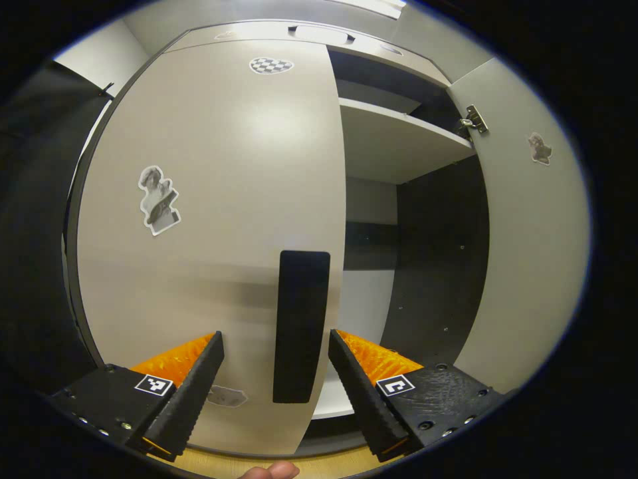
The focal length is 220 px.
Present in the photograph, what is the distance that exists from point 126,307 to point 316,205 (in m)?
0.169

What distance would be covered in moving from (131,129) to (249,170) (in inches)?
4.75

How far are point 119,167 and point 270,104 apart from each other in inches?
5.16

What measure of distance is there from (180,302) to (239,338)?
0.166ft

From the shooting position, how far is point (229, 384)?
122mm

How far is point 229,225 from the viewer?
0.124 m

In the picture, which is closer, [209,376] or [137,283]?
[209,376]

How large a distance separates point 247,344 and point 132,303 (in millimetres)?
96

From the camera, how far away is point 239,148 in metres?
0.123

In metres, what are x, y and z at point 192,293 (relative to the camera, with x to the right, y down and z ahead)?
(-0.083, 0.042, 0.119)

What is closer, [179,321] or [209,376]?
[209,376]

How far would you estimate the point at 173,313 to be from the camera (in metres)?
0.115

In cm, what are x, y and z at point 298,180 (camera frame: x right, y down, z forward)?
(-1.2, -4.3, 13.2)

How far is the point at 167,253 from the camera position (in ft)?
0.376

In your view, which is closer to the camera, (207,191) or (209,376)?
(209,376)

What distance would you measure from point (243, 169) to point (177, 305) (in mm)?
115

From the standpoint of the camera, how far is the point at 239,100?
120mm

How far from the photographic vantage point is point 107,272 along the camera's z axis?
10.1 cm

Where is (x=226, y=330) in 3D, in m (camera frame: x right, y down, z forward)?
(-0.061, 0.072, 0.124)

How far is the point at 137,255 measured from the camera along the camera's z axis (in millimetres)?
109

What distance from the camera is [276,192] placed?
0.426 feet
